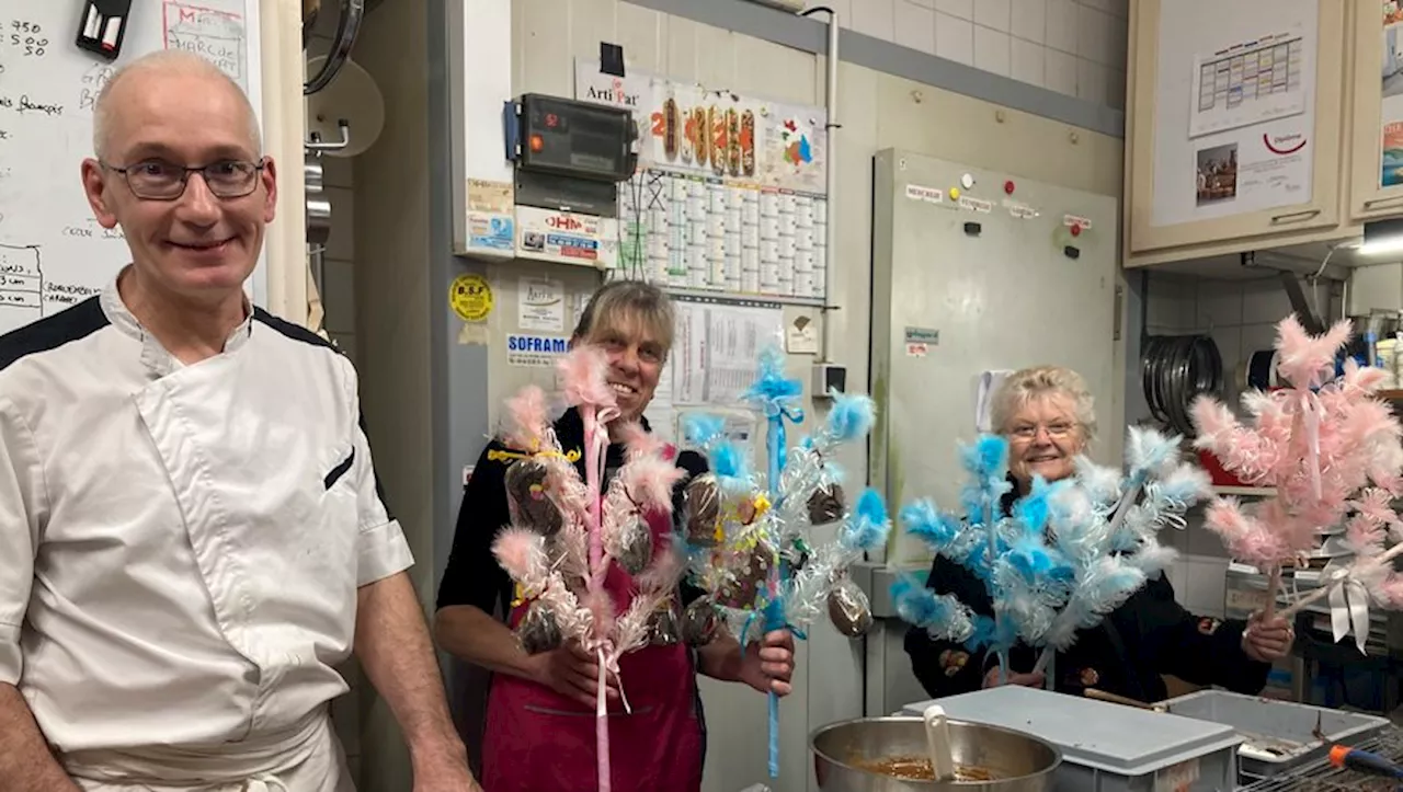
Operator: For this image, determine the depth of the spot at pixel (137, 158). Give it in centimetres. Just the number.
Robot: 140.8
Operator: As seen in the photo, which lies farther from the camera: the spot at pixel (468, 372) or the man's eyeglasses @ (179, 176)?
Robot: spot at pixel (468, 372)
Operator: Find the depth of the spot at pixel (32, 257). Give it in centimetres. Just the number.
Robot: 157.1
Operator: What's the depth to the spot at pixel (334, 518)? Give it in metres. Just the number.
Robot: 1.552
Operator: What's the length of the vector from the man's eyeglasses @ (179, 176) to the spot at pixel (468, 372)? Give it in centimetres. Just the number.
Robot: 72.5
